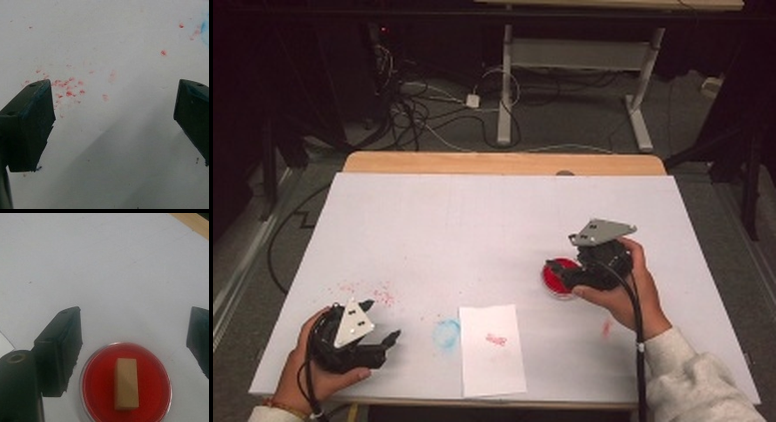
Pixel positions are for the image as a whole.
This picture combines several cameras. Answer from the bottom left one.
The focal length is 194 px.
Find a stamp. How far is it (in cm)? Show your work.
Pixel: (125, 383)
Opposite edges: (126, 358), (126, 409)
Apparent size = 409 - 358 = 51 px
Real size ≈ 3.6 cm
Depth = focal length × real size / apparent size = 194 × 3.6 / 51 = 13.7 cm
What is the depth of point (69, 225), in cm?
28.8
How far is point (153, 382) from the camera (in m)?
0.168
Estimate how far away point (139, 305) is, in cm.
22.9
